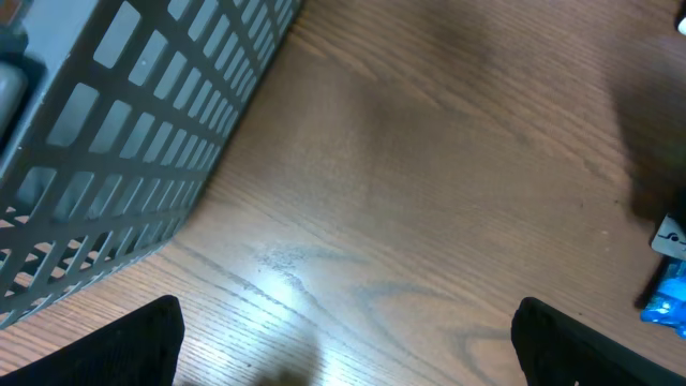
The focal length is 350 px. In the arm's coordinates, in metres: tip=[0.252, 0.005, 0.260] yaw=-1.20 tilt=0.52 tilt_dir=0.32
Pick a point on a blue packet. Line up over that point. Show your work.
Blue packet: pixel (662, 312)
Spot straight below the gripper: (336, 241)
Offset right in the image ≈ 0.339 m
Offset up in the image ≈ -0.070 m
Image right, in the arm's axes = (cos(yaw), sin(yaw)) = (cos(-1.20), sin(-1.20)) = (0.362, -0.932)
Image up, in the arm's axes = (-sin(yaw), cos(yaw)) = (0.932, 0.362)
Move = offset right · image right + offset up · image up = 0.339 · (0.362, -0.932) + (-0.070) · (0.932, 0.362) = (0.057, -0.341) m
New position = tip + move = (0.252, 0.005) + (0.057, -0.341) = (0.309, -0.336) m
Length of the move = √(0.057² + (-0.341)²) = 0.346 m
Lined up before the move (within 0.02 m)? 0.346 ≥ 0.02, so no
